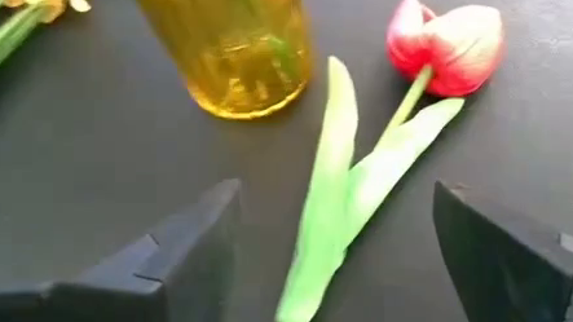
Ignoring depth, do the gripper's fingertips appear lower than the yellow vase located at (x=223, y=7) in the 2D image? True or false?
True
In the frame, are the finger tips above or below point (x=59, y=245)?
Above
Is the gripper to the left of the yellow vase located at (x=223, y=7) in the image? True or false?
False
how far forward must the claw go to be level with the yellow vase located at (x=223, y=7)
Approximately 0.052 m
